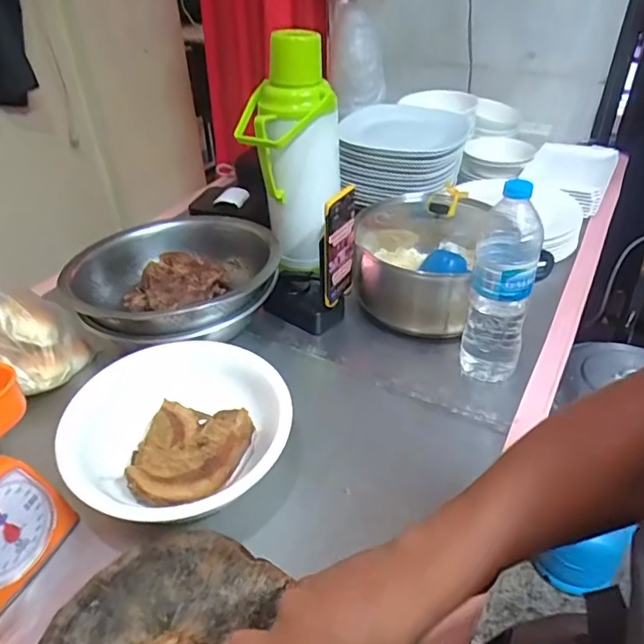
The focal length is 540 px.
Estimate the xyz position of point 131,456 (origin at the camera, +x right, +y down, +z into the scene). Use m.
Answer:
(-0.219, 0.155, 0.616)

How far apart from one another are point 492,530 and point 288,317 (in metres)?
0.542

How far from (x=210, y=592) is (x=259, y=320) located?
46.0 centimetres

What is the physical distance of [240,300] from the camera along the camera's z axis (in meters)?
0.725

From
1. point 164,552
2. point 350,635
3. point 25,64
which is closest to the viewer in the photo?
point 350,635

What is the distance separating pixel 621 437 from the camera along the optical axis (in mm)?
335

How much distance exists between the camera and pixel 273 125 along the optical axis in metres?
0.779

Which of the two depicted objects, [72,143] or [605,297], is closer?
[605,297]

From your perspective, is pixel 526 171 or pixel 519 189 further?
pixel 526 171

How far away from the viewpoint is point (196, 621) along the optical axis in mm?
461

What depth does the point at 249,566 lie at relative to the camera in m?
0.499

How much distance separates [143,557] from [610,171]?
1.146 metres

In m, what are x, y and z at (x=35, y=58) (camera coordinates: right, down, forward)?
(-0.914, -0.839, 1.709)

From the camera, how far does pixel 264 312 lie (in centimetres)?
87.5

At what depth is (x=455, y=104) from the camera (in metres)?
1.195

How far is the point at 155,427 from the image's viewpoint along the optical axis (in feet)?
2.091

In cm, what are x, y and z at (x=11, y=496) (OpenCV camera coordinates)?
(-29.9, 16.8, 51.6)

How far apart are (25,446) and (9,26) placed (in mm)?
1516

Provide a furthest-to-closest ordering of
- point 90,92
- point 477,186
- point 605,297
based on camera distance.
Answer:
point 90,92, point 605,297, point 477,186

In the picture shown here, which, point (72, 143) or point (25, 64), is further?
point (72, 143)

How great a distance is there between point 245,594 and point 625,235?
1.166 metres

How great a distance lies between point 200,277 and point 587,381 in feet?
2.614

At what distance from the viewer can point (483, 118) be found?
47.61 inches
